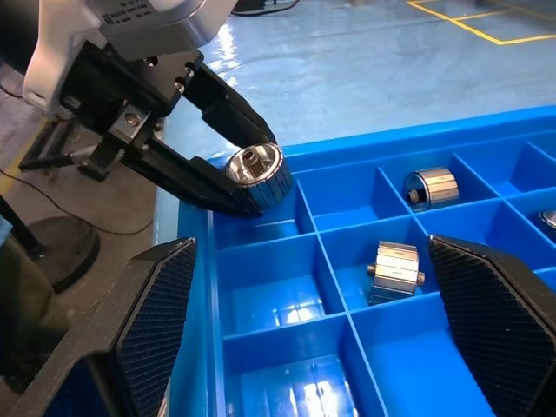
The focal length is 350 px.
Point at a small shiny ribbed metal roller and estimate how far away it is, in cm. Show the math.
Position in the image: (257, 168)
Opposite edges: (241, 150), (287, 195)
Span in pixels = sqrt((287 - 241)**2 + (195 - 150)**2) = 64 px
Real span ~ 3.6 cm
Distance from the camera = focal length * real span / span in pixels = 350 * 3.6 / 64 = 19.7 cm
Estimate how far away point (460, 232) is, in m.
0.211
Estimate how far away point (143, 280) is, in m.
0.071
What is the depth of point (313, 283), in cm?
21.5
